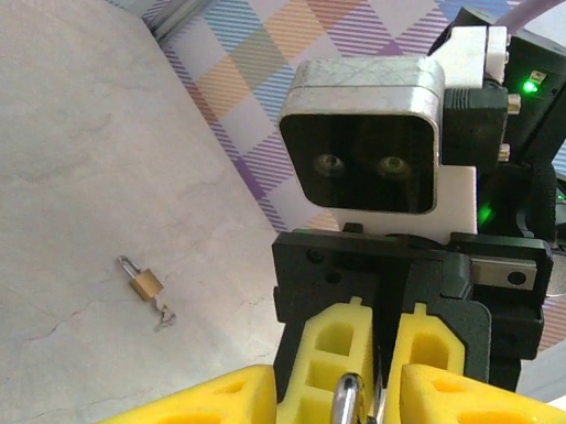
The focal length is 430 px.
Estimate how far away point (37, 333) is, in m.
0.297
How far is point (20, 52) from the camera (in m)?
0.444
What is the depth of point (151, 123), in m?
0.589
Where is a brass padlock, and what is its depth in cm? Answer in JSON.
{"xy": [145, 283], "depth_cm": 39.9}
